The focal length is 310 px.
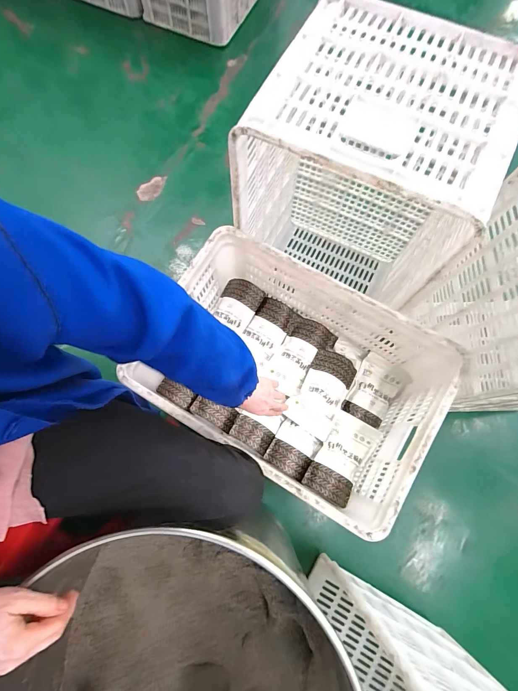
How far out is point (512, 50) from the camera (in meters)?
0.602

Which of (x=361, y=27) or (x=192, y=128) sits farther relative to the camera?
(x=192, y=128)

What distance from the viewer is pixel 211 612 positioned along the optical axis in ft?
1.842

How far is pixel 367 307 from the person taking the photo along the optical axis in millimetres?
703

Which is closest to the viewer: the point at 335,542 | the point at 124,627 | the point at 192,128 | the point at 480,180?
the point at 480,180

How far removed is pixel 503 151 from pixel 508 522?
3.088 ft

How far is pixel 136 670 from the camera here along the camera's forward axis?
520mm

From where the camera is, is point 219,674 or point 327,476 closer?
point 219,674

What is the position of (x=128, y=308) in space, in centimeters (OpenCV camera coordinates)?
(-12.3, -3.2, 28.8)

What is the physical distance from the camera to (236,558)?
0.553 metres

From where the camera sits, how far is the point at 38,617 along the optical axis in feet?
1.100

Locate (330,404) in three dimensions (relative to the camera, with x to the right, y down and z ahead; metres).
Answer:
(0.177, 0.158, 0.783)

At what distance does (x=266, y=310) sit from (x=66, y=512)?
2.095 ft

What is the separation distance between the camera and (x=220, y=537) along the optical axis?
0.377 metres

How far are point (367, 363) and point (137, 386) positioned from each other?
0.600 m

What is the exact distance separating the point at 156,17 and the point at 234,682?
2272 mm

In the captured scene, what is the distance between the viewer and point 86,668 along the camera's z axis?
0.520 metres

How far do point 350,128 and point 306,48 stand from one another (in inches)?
7.55

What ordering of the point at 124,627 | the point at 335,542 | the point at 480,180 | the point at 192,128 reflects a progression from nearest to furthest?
the point at 480,180 < the point at 124,627 < the point at 335,542 < the point at 192,128

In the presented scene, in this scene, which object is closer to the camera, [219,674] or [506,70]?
[219,674]

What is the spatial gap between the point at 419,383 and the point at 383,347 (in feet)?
0.491

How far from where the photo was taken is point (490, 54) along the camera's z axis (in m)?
0.599

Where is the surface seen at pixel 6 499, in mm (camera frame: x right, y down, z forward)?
(-320, 197, 356)
